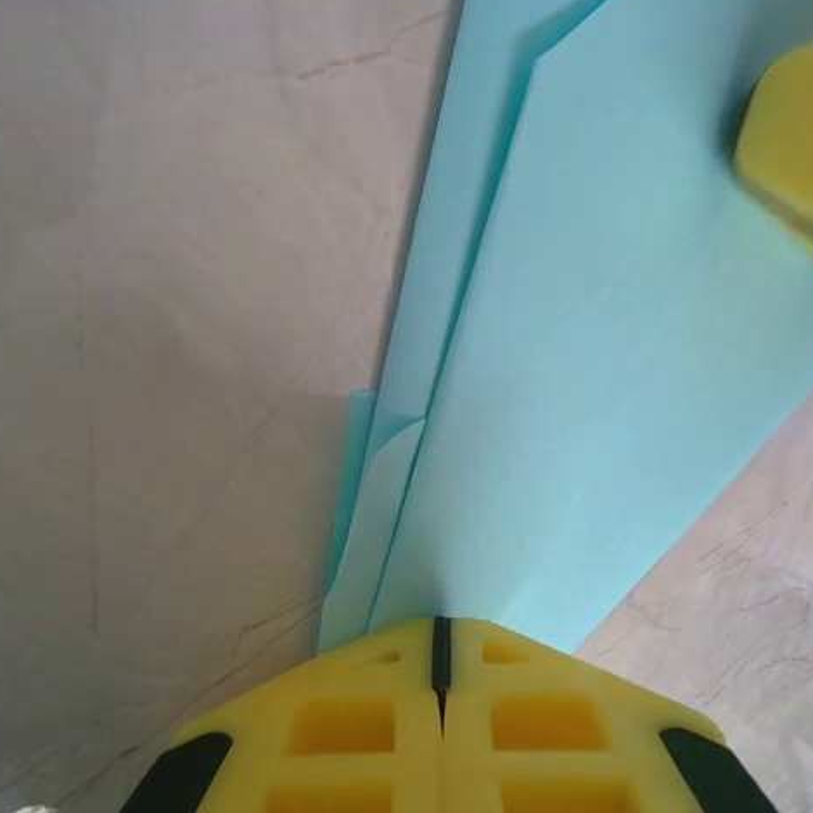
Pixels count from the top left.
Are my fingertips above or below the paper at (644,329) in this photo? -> Below
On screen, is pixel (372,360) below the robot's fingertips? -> No
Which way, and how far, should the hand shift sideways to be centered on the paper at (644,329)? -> Right: 2.9 cm
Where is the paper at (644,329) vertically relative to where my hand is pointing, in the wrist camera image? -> Up: 3.9 cm
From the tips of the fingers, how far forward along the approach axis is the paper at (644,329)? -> 2.4 cm
